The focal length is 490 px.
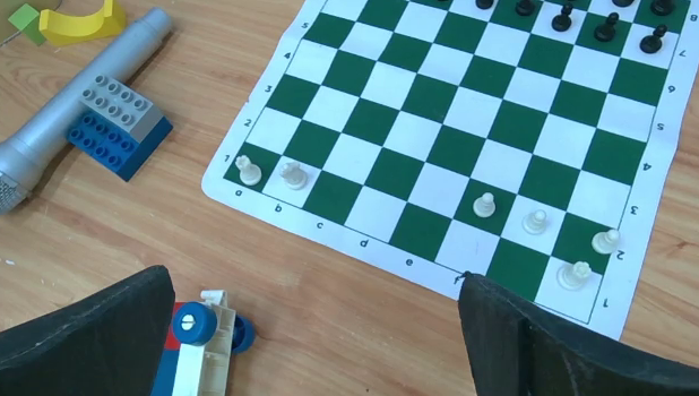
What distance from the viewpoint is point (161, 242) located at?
387mm

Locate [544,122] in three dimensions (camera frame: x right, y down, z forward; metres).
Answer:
(0.155, -0.060, 0.394)

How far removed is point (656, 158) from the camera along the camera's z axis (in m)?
0.373

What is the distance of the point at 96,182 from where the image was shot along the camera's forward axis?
16.37 inches

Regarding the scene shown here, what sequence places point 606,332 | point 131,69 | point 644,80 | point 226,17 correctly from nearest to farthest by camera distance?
point 606,332 < point 644,80 < point 131,69 < point 226,17

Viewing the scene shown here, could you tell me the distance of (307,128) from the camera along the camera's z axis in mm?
414

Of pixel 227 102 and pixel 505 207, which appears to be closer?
pixel 505 207

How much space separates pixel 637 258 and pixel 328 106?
263mm

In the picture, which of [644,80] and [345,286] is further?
[644,80]

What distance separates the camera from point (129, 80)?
1.494 feet

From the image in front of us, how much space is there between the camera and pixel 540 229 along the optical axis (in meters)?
0.360

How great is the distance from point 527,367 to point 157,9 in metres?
0.467

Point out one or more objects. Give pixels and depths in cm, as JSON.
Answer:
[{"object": "grey microphone", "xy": [52, 139], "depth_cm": 40.7}, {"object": "overturned toy car", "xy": [191, 382], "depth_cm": 29.7}, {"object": "green-and-white board", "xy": [448, 101], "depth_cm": 41.0}]

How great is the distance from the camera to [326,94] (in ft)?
1.395

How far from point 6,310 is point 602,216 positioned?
0.471m

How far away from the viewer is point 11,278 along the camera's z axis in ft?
1.274

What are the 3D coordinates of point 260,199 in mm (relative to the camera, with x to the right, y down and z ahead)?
(-72, 2, 392)

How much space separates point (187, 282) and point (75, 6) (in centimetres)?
33.6
